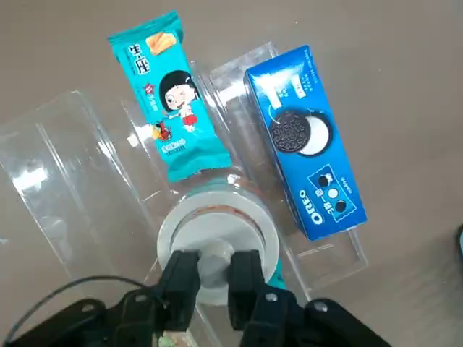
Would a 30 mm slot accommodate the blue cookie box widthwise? Nope.
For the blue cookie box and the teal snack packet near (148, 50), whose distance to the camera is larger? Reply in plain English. The blue cookie box sits farther back.
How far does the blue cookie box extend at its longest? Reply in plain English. Best guess, 172 mm.
